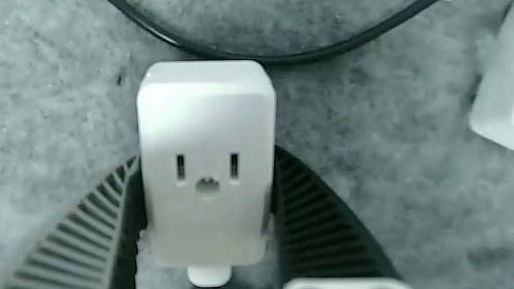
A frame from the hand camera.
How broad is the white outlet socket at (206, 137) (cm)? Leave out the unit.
3.1
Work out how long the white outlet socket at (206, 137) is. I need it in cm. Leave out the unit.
5.2
